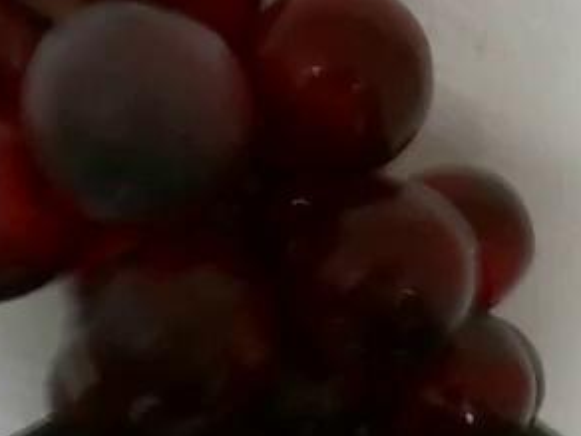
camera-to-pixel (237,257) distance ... 94 millimetres
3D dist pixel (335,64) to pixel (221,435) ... 46 millimetres
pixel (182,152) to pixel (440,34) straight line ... 48 millimetres
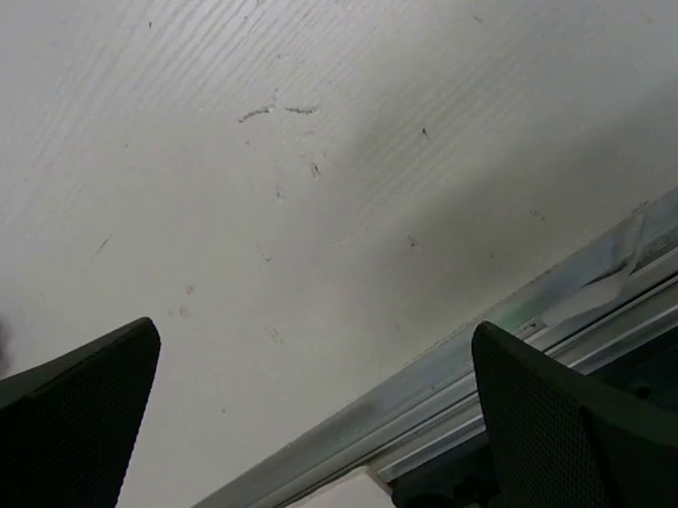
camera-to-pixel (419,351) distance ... 264 millimetres
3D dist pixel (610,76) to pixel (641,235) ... 66 millimetres
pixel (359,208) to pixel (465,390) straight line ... 109 millimetres
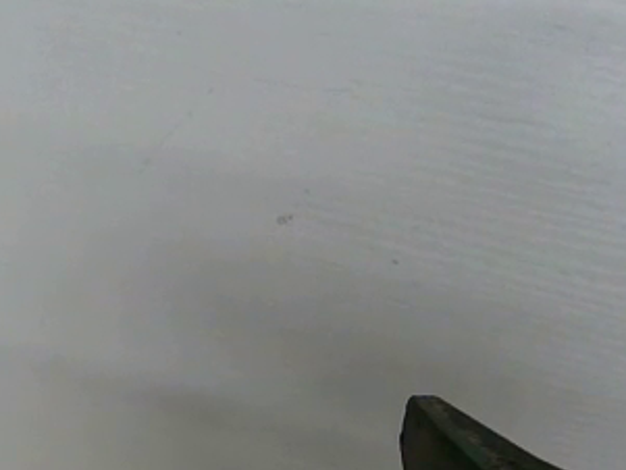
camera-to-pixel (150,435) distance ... 300 millimetres
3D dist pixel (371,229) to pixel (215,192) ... 53 millimetres
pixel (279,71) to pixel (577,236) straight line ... 103 millimetres
